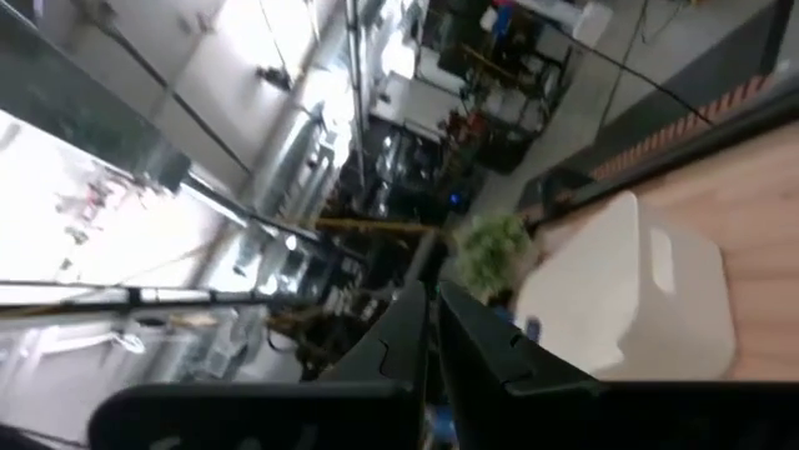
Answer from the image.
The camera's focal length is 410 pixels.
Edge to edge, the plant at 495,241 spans 10 centimeters.
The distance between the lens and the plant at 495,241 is 65 centimeters.
